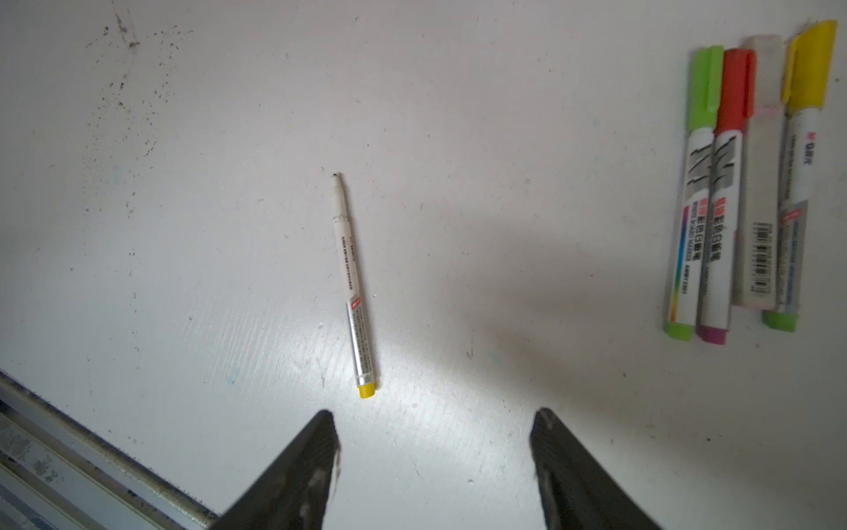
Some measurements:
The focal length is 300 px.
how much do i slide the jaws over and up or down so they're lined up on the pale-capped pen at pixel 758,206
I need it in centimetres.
Right: 17.1 cm and up: 4.2 cm
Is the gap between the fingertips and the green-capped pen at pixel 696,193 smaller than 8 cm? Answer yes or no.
No
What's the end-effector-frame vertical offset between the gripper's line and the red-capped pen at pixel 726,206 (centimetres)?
Up: 4.1 cm
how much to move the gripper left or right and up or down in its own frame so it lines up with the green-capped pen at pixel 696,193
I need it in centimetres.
Right: 14.2 cm and up: 4.7 cm
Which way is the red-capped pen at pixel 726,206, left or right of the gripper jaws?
Right
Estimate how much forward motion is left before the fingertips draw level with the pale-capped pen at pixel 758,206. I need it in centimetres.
Approx. 8.9 cm
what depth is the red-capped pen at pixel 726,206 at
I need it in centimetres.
Approx. 15.7 cm
